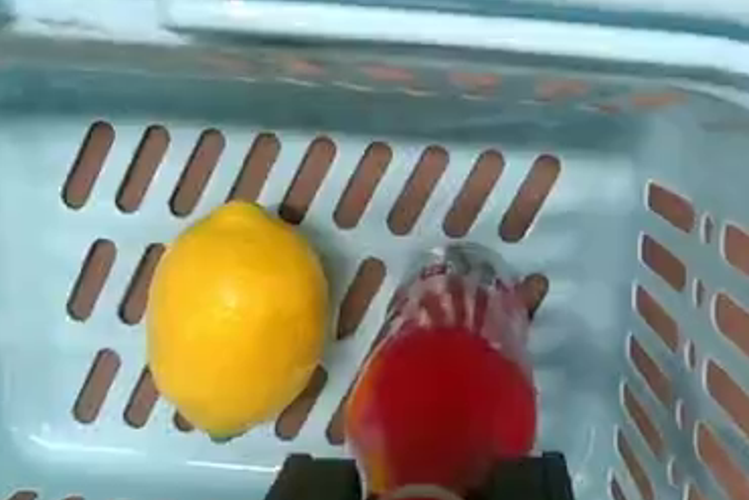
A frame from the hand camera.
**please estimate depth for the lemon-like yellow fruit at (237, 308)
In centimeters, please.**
Close to 26.3 centimeters.

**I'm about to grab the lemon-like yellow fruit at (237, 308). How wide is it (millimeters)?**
Something like 74 millimeters.

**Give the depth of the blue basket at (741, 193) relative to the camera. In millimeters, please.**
It's 190 millimeters away.

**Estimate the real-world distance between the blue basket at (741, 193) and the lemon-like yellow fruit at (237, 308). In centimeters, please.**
Looks like 16.6 centimeters.

